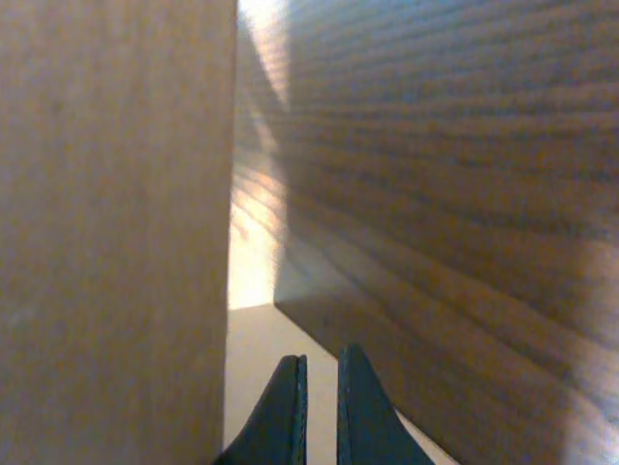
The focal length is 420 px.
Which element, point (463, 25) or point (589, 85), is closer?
point (589, 85)

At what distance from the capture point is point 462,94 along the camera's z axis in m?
0.133

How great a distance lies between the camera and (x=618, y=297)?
9.9 centimetres

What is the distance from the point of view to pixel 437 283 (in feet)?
0.491

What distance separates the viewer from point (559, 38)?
0.106m

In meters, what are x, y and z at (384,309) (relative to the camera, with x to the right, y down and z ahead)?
(0.032, 0.032, 0.178)

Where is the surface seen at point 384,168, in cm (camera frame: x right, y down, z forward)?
(3.1, -2.6, 17.0)

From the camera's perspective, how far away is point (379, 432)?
0.059 m

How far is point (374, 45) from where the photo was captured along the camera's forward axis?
0.551ft

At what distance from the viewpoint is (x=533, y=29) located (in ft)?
0.364

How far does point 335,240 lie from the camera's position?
0.206 meters

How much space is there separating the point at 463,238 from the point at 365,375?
76 millimetres

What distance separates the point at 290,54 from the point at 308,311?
0.143 m

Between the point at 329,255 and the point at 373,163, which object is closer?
the point at 373,163

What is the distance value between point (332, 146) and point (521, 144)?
0.100 metres

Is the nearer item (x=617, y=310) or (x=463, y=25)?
(x=617, y=310)

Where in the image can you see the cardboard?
(52, 194)

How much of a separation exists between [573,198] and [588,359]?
4.1cm
